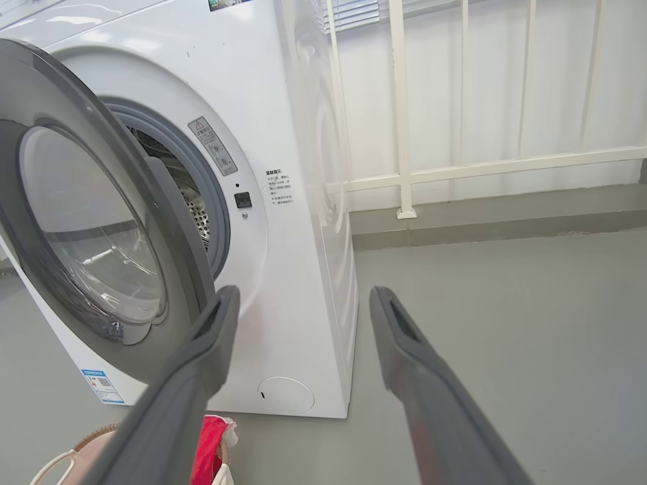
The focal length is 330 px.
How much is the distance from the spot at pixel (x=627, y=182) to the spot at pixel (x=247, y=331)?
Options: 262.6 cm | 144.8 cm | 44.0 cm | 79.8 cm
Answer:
144.8 cm
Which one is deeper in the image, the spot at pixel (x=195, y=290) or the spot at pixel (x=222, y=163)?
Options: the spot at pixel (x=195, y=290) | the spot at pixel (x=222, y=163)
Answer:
the spot at pixel (x=222, y=163)
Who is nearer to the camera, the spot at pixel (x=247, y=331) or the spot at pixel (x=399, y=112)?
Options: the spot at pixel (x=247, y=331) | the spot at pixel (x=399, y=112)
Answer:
the spot at pixel (x=247, y=331)
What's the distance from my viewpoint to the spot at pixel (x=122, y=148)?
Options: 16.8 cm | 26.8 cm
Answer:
26.8 cm
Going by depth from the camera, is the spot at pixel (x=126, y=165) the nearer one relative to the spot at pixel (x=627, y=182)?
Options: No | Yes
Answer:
Yes
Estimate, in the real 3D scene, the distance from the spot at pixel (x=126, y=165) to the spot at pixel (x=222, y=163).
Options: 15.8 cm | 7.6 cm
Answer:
15.8 cm
